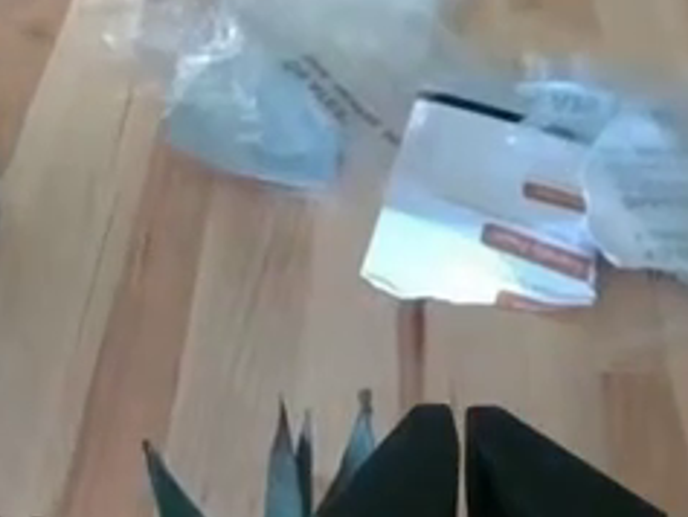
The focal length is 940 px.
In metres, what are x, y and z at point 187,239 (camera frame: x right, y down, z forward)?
(-0.061, -0.007, 0.371)

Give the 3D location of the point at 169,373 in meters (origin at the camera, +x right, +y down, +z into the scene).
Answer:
(-0.061, 0.040, 0.331)

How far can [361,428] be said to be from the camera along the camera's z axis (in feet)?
1.016

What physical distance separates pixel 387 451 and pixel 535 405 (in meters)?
0.249

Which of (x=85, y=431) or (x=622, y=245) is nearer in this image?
(x=85, y=431)

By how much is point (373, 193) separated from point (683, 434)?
154 mm

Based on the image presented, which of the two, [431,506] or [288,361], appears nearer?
[431,506]

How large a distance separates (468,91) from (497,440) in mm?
354

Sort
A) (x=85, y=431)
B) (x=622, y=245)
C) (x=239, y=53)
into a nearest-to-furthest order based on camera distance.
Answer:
(x=85, y=431), (x=622, y=245), (x=239, y=53)

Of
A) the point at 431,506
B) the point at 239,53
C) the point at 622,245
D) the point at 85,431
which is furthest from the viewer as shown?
the point at 239,53

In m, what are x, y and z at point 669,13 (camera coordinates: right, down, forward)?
(0.167, -0.126, 0.481)

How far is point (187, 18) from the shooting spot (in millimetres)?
458

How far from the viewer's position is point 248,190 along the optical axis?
1.280ft

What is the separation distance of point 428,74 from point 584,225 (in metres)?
0.112

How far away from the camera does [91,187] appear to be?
0.389 m

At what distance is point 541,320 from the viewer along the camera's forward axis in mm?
352

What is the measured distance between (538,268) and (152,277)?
14.8 centimetres

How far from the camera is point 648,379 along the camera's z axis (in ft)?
1.103

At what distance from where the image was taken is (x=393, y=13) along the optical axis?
46.4cm

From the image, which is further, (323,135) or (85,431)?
(323,135)

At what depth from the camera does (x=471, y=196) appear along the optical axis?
382 millimetres

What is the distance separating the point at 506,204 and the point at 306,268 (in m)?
0.085

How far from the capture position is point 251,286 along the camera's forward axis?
1.172 ft
